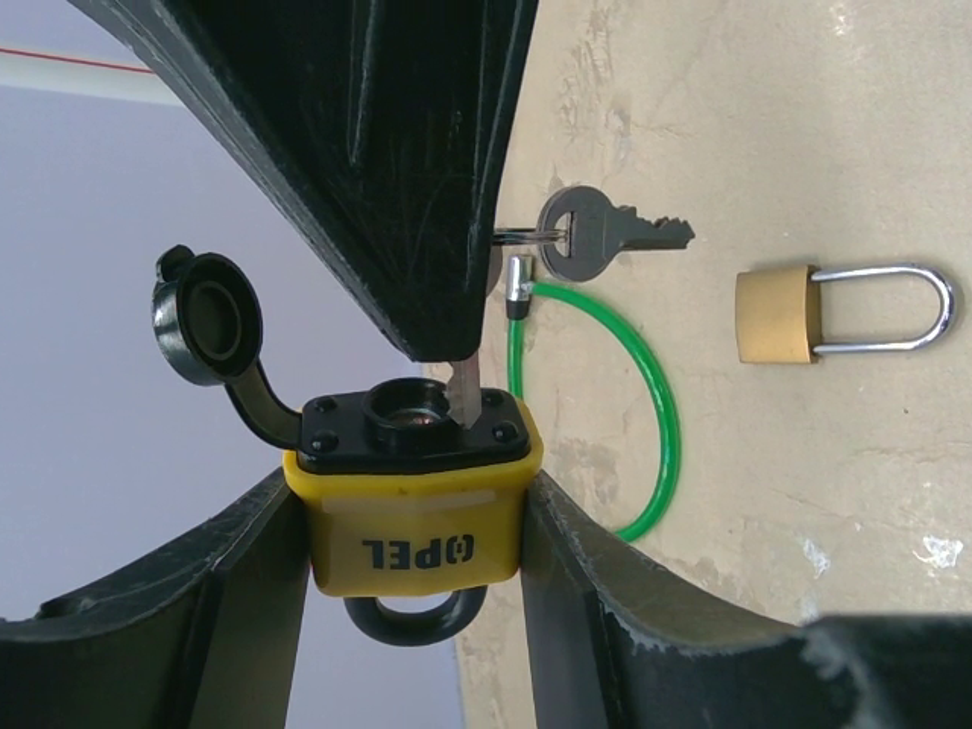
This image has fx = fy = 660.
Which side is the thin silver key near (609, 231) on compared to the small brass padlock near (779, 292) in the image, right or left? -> left
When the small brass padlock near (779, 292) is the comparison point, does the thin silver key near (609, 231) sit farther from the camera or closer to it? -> closer
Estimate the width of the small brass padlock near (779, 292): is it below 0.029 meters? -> No
